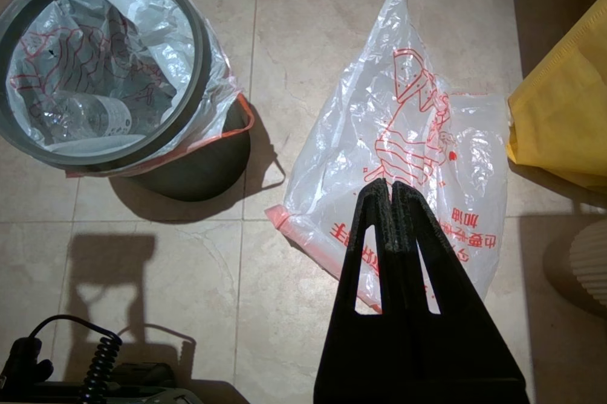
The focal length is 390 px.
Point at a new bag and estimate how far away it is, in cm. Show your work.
Position in the image: (407, 128)
Edge pixels: (322, 108), (505, 209)
Size in pixels = √((505 - 322)² + (209 - 108)²) = 209 px
Actual size ≈ 32.9 cm
Depth = focal length × actual size / size in pixels = 390 × 32.9 / 209 = 61.4 cm
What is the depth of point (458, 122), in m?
0.609
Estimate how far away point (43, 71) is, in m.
0.489
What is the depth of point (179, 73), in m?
0.489
